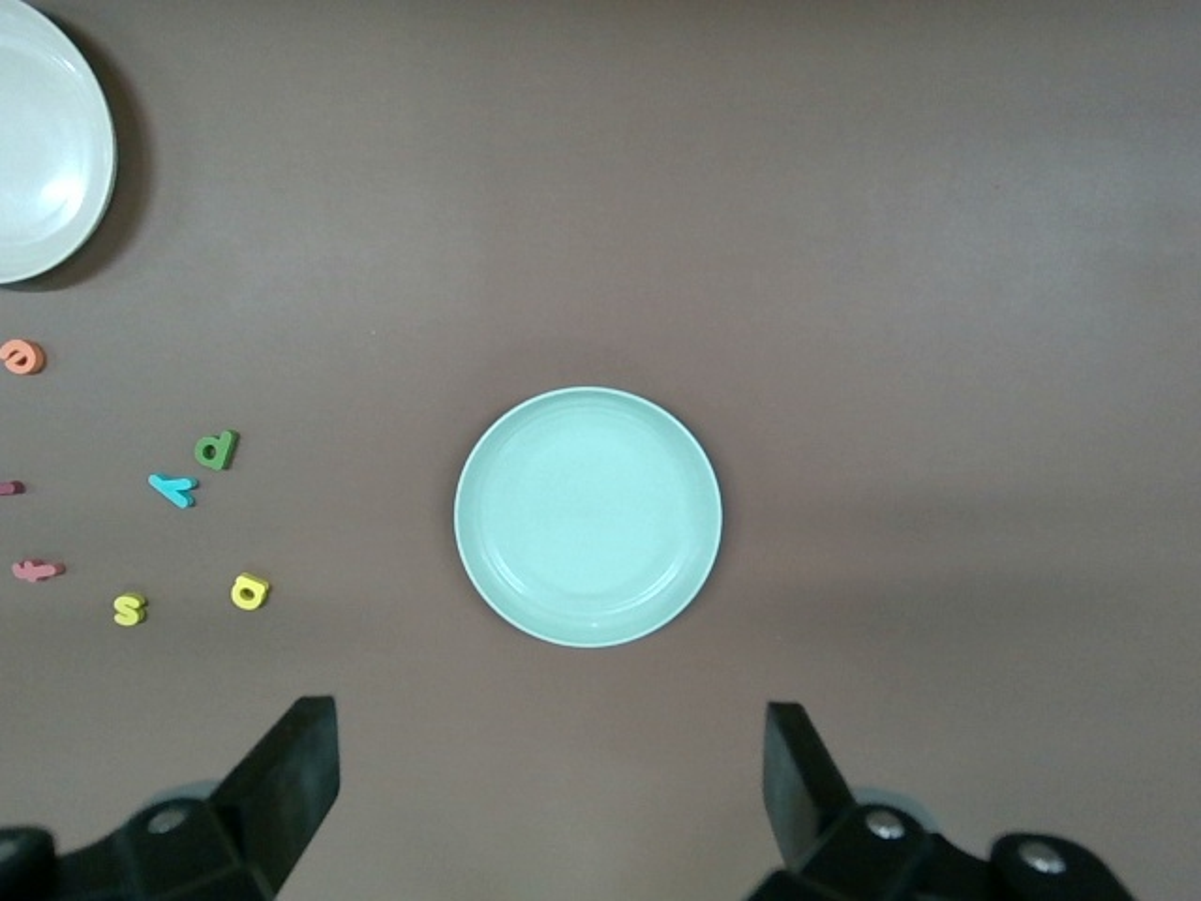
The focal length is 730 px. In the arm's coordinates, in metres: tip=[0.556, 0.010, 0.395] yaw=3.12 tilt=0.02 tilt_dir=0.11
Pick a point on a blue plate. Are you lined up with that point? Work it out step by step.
Blue plate: at (590, 498)
Going straight down, the gripper lands at: (594, 471)
Gap right in the image ≈ -0.004 m
Gap up in the image ≈ -0.021 m
Image right, in the arm's axes = (cos(yaw), sin(yaw)) = (cos(3.12), sin(3.12)) = (-1.000, 0.022)
Image up, in the arm's axes = (-sin(yaw), cos(yaw)) = (-0.022, -1.000)
Move = gap right × image right + gap up × image up = -0.004 × (-1.000, 0.022) + (-0.021) × (-0.022, -1.000) = (0.004, 0.021) m
New position = tip + move = (0.556, 0.010) + (0.004, 0.021) = (0.560, 0.031) m
Distance to move = √(0.004² + 0.021²) = 0.021 m
Lined up (within 0.02 m)? 0.021 ≥ 0.02, so no
